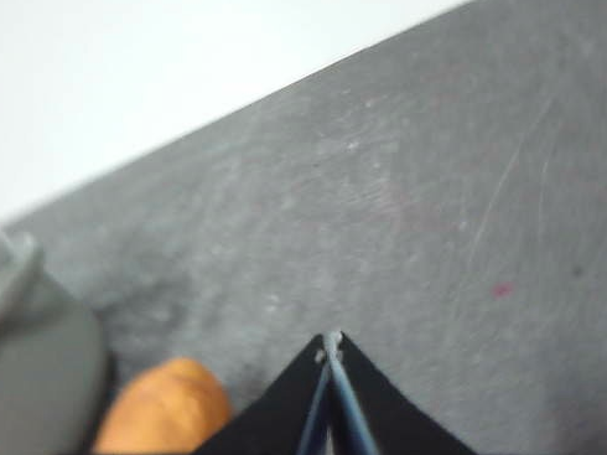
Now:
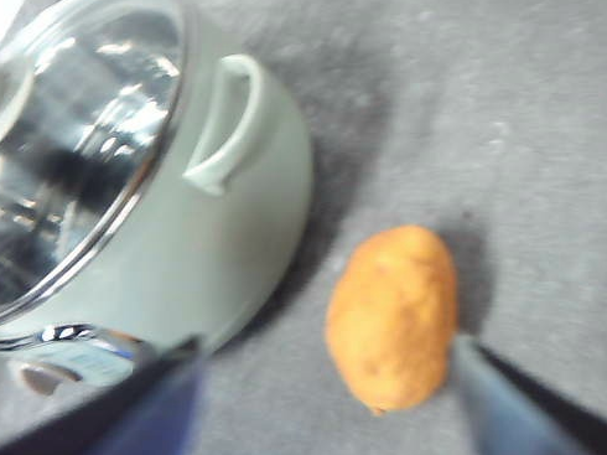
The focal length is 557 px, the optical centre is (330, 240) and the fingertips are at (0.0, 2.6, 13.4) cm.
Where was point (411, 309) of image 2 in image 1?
[170, 417]
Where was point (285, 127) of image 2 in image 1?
[71, 321]
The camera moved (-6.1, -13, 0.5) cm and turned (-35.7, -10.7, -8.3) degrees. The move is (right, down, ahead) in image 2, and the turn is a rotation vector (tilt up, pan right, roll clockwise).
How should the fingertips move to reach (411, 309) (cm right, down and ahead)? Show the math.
In image 1: (170, 417)
Lens distortion: small
Corrected for the turn = (170, 417) rotated by (35.7, 10.7, 8.3) degrees = (282, 41)
Parallax in y = 41 - 309 = -268 px
Pixels from centre = 41 - 240 = -199 px
Depth = (focal length * move down - pixels from centre * move ahead) / parallax = (557 * (-13) - (-199) * 0.5) / (-268) = (-7241 - (-99.5)) / (-268) = -7141.5 / (-268) = 26.6 cm
Right of the camera = (x - centre x) * depth / focal length = (411 - 330) * 26.6 / 557 = 3.9 cm
Down from the camera = (y - centre y) * depth / focal length = (309 - 240) * 26.6 / 557 = 3.3 cm
Offset = (right, down, depth) - fingertips = (3.9, 3.3, 26.6) - (0.0, 2.6, 13.4) = (3.9, 0.7, 13.2) cm
Between the fingers? no
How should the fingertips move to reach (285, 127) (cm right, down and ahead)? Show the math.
In image 1: (71, 321)
Lens distortion: small
Corrected for the turn = (71, 321) rotated by (35.7, 10.7, 8.3) degrees = (184, -77)
Parallax in y = -77 - 127 = -204 px
Pixels from centre = -77 - 240 = -317 px
Depth = (focal length * move down - pixels from centre * move ahead) / parallax = (557 * (-13) - (-317) * 0.5) / (-204) = (-7241 - (-158.5)) / (-204) = -7082.5 / (-204) = 34.7 cm
Right of the camera = (x - centre x) * depth / focal length = (285 - 330) * 34.7 / 557 = -2.8 cm
Down from the camera = (y - centre y) * depth / focal length = (127 - 240) * 34.7 / 557 = -7.0 cm
Offset = (right, down, depth) - fingertips = (-2.8, -7.0, 34.7) - (0.0, 2.6, 13.4) = (-2.8, -9.6, 21.3) cm
Between the fingers? no
